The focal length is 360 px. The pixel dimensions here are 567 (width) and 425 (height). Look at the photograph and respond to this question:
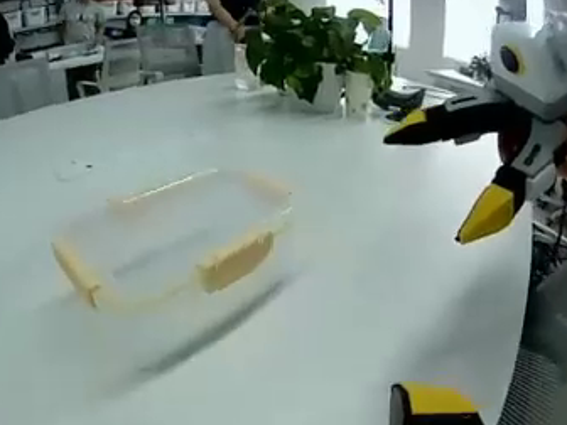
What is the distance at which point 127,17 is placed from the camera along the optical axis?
3159mm

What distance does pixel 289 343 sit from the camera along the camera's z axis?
9.76 inches

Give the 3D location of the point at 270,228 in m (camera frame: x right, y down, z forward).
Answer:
(-0.009, 0.011, 0.245)

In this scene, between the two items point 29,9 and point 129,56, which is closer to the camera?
point 129,56

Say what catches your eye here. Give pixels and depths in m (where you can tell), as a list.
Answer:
- potted plant [311, 43]: 0.720 m
- clear plastic food container [172, 233]
- round white table [16, 304]: 0.239 m

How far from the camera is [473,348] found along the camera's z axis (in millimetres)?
250

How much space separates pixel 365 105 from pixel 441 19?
4544 millimetres

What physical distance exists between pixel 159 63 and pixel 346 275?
7.716ft

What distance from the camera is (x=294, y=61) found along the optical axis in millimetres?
771

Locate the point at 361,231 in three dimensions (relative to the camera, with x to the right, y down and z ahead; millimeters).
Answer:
(87, 21, 386)

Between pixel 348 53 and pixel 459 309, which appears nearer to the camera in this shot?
pixel 459 309

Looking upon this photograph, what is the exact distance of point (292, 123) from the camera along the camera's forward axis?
0.719 metres

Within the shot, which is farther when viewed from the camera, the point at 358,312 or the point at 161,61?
the point at 161,61

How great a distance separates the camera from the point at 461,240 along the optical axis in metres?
0.222

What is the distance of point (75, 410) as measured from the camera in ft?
0.566

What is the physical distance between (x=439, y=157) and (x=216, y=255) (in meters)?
0.550

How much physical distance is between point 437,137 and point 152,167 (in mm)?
386

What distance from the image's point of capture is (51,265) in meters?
0.290
